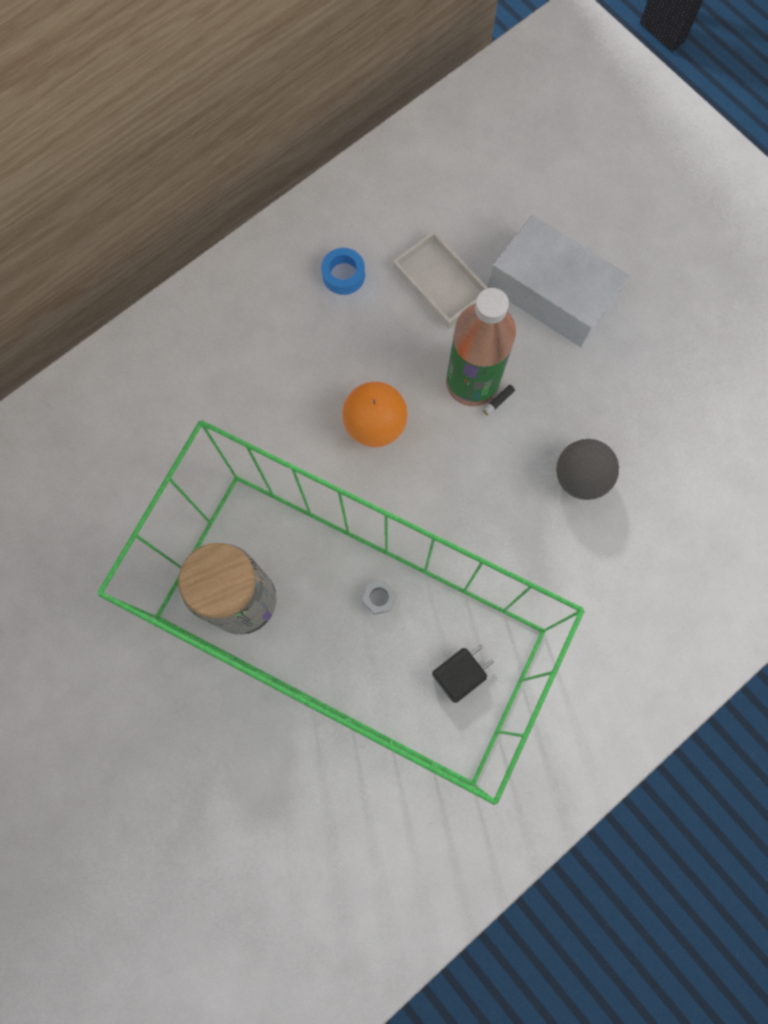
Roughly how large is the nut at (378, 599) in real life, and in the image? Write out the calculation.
True size ~ 3.6 cm
Edges: (374, 614), (384, 581)
Apparent size = sqrt((384 - 374)**2 + (614 - 581)**2) = 34 px
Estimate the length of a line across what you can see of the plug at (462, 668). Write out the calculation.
True size ~ 4.1 cm
Edges: (452, 655), (477, 686)
Apparent size = sqrt((477 - 452)**2 + (686 - 655)**2) = 40 px
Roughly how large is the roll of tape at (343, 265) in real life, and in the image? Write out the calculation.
True size ~ 5.6 cm
Edges: (343, 248), (343, 294)
Apparent size = 294 - 248 = 46 px
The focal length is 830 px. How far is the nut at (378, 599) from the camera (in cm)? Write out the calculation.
Distance = focal length * true size / apparent size = 830 * 3.6 / 34 = 87.9 cm
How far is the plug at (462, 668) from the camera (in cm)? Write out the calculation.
Distance = focal length * true size / apparent size = 830 * 4.1 / 40 = 85.1 cm
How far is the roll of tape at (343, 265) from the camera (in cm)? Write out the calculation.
Distance = focal length * true size / apparent size = 830 * 5.6 / 46 = 101.0 cm
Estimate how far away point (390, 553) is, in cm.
90.7
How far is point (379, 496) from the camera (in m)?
0.928
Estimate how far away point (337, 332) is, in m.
0.976
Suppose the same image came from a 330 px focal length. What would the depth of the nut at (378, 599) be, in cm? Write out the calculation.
Distance = focal length * true size / apparent size = 330 * 3.6 / 34 = 34.9 cm
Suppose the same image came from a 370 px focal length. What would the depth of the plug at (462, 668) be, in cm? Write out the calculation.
Distance = focal length * true size / apparent size = 370 * 4.1 / 40 = 37.9 cm
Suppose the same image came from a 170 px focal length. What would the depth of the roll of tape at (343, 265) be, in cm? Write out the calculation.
Distance = focal length * true size / apparent size = 170 * 5.6 / 46 = 20.7 cm
